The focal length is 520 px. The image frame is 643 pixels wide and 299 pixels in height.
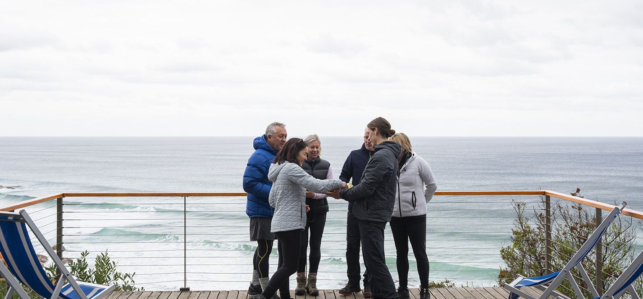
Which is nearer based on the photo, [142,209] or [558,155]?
[142,209]

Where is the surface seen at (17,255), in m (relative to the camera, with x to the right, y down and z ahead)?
(-1.51, 0.52, 2.59)

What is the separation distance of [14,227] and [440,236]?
18332mm

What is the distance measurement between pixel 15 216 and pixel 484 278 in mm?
12824

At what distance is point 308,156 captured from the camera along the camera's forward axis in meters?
3.99

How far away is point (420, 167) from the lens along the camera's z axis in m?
3.81

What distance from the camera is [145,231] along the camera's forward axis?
18474 millimetres

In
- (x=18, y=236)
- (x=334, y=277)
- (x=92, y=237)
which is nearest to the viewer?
(x=18, y=236)

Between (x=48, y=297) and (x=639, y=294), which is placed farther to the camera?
(x=639, y=294)

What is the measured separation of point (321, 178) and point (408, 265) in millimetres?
935

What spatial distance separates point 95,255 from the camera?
15.6 m

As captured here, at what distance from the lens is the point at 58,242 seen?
167 inches

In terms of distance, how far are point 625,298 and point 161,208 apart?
64.1ft

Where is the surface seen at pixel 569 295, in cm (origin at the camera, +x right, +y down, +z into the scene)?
(228, 134, 477)

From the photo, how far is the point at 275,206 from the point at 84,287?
1.24 m

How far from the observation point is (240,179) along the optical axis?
38270 mm

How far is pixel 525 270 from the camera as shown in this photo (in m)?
6.35

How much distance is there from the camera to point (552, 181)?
40146mm

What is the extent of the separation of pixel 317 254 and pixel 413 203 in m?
0.87

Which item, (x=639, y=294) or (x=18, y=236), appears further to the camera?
(x=639, y=294)

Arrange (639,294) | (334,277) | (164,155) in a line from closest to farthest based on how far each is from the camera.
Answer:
(639,294)
(334,277)
(164,155)

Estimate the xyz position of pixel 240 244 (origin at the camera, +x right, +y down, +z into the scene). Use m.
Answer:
(-2.59, 3.04, 16.62)

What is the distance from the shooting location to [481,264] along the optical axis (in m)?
14.9
